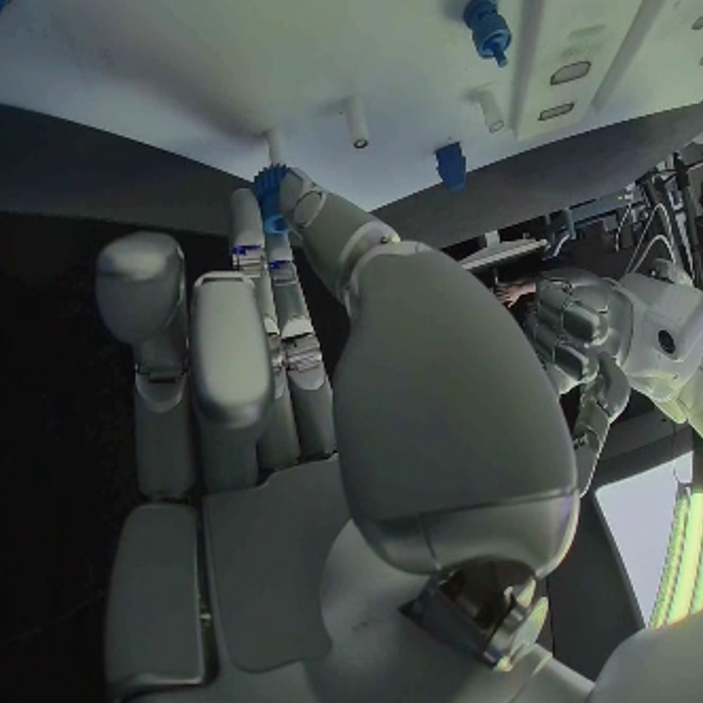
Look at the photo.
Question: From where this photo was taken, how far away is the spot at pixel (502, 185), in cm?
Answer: Roughly 27.9 centimeters from the viewpoint.

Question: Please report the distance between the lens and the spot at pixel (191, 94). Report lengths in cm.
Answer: Roughly 8.0 centimeters.

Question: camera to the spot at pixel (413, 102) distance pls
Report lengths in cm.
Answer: It's roughly 12.1 centimeters from the lens.

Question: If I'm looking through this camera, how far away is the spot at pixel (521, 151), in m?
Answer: Approximately 0.197 meters.

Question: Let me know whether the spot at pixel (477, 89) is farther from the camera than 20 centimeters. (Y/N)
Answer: N

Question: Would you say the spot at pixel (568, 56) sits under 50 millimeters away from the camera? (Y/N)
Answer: N

